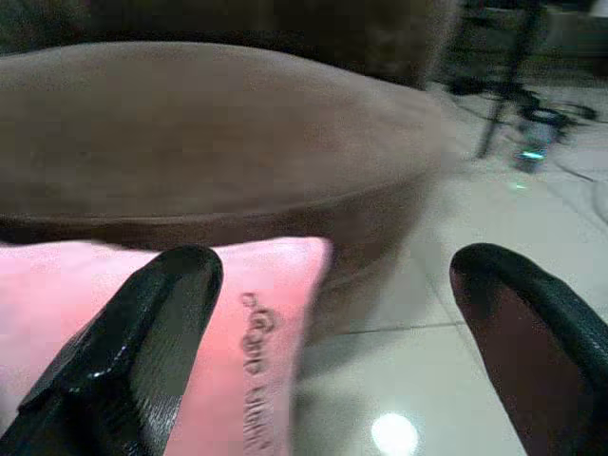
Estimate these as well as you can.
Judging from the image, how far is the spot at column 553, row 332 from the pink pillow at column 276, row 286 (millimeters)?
252 mm
